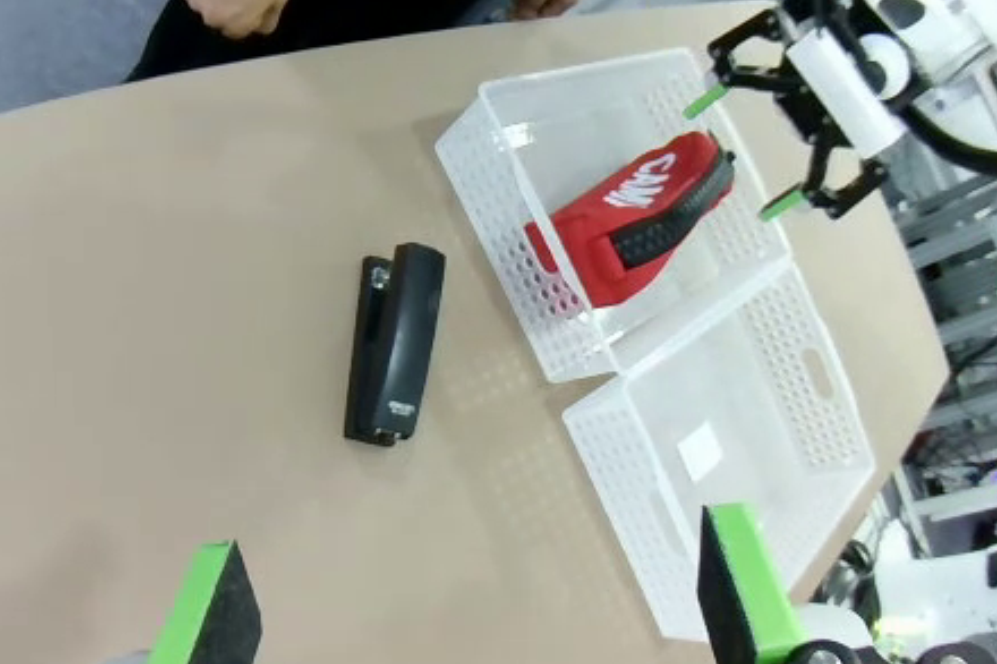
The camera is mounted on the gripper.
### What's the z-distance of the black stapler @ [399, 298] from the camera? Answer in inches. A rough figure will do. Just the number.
18

